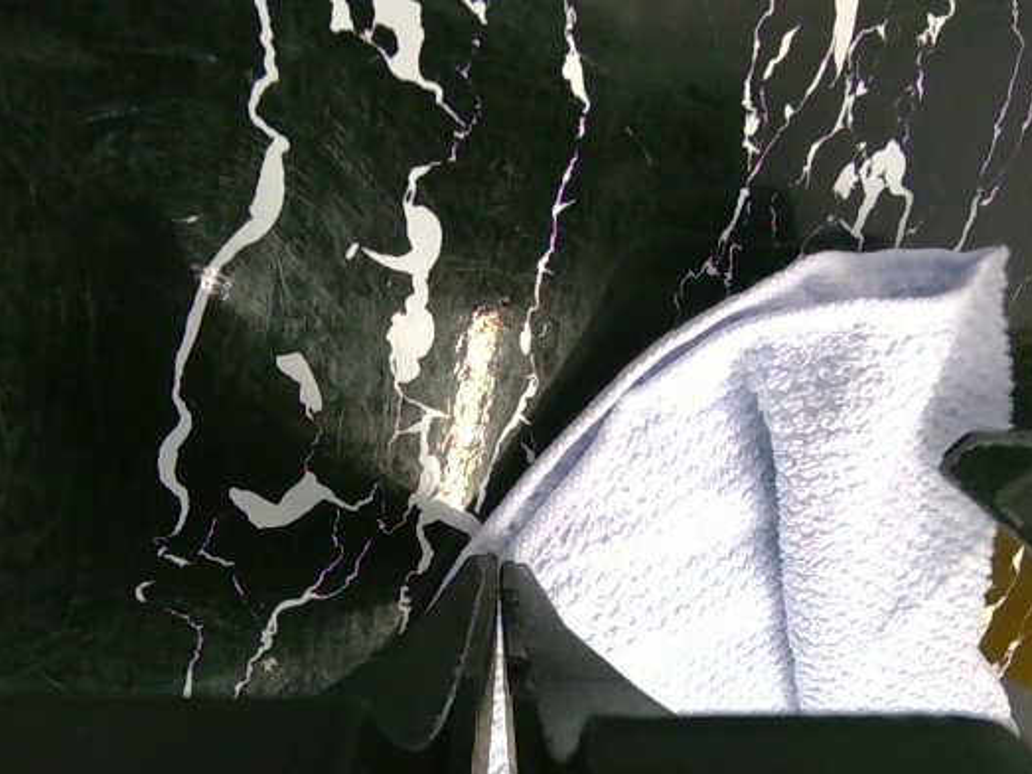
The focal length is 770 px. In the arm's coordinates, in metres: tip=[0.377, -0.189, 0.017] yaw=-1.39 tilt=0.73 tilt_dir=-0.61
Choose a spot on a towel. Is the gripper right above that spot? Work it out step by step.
Towel: at (742, 524)
Where the gripper would land: (479, 567)
Error right in the picture ≈ 0.063 m
Error up in the picture ≈ -0.001 m
Picture right, in the arm's axes = (cos(yaw), sin(yaw)) = (cos(-1.39), sin(-1.39)) = (0.180, -0.984)
Picture up, in the arm's axes = (-sin(yaw), cos(yaw)) = (0.984, 0.180)
Move = error right × picture right + error up × picture up = 0.063 × (0.180, -0.984) + (-0.001) × (0.984, 0.180) = (0.010, -0.062) m
New position = tip + move = (0.377, -0.189) + (0.010, -0.062) = (0.387, -0.251) m
Distance to move = √(0.010² + (-0.062)²) = 0.063 m
Lined up (within 0.02 m)? 0.063 ≥ 0.02, so no
